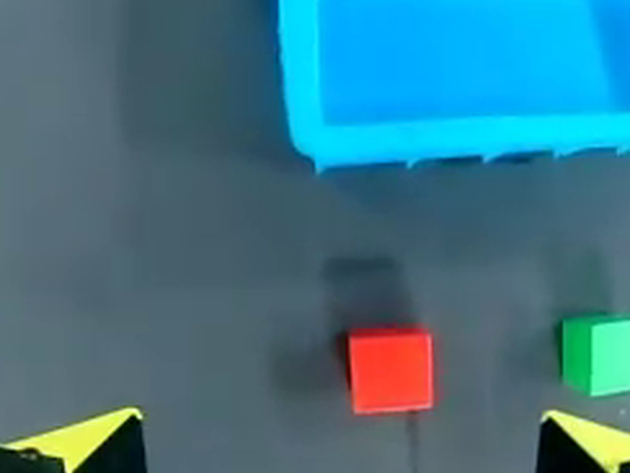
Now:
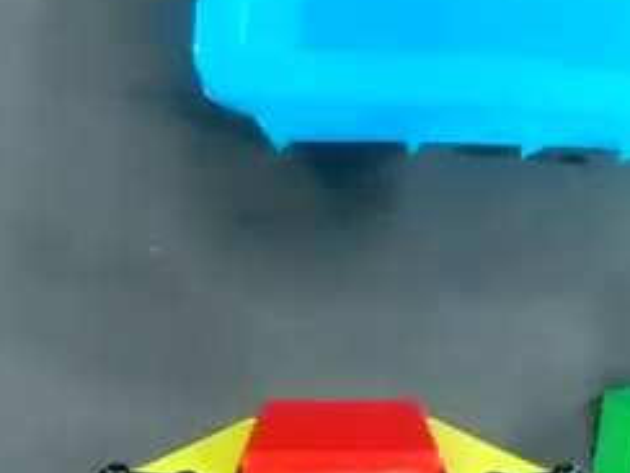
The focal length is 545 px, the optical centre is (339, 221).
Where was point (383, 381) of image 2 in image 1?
[405, 324]
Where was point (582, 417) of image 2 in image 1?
[548, 339]
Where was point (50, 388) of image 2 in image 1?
[159, 362]
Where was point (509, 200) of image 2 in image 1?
[478, 192]
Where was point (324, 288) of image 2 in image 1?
[358, 264]
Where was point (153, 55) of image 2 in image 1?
[218, 111]
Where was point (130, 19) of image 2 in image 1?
[195, 84]
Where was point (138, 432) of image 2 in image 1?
[232, 384]
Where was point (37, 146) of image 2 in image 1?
[133, 182]
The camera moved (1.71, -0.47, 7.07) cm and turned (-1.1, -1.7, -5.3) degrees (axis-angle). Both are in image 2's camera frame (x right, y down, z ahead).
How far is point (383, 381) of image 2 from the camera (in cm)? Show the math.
Match in image 1: (405, 324)
Lens distortion: small
With the camera's turn undone = (405, 324) rotated by (1.1, 1.7, 5.3) degrees = (412, 320)
Shift in y = 320 - 381 = -61 px
Pixels from centre = 320 - 221 = 99 px
Depth = (focal length × move down - pixels from centre × move ahead) / shift = (545 × (-0.47) - 99 × 7.07) / (-61) = (-256.15 - 699.93) / (-61) = -956.08 / (-61) = 15.7 cm
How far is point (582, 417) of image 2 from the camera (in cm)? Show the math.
Match in image 1: (548, 339)
Lens distortion: too large to triangulate
Depth by eye ≈ 14.9 cm
